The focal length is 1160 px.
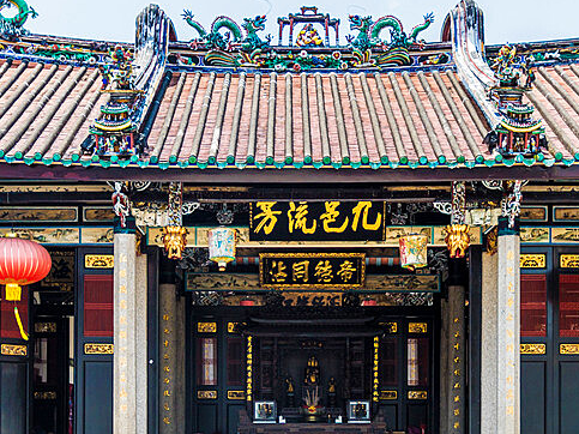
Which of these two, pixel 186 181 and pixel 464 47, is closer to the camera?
pixel 186 181

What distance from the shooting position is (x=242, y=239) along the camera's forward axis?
14.4 m

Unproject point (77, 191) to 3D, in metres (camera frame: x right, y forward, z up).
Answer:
(-2.67, 14.65, 0.32)

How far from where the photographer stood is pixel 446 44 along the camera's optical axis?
16700mm

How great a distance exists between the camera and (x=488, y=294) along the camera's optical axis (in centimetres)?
1440

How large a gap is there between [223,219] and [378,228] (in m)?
1.93

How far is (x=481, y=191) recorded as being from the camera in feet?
46.6

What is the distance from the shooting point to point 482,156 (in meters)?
13.4

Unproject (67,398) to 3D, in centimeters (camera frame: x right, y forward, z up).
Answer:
(-388, 2017, -317)

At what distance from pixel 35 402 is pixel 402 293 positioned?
681 centimetres

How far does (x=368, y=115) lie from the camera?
601 inches

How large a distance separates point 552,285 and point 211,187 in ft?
14.7

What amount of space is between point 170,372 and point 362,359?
339 cm

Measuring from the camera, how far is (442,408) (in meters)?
17.6

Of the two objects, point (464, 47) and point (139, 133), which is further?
point (464, 47)

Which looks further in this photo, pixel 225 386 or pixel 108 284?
pixel 225 386

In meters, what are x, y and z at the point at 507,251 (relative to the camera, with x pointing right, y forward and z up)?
(2.65, 14.07, -0.42)

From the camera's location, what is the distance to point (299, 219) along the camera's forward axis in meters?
14.3

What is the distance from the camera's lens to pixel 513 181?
45.3 ft

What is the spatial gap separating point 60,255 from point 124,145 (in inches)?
244

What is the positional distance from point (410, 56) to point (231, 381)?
572 centimetres
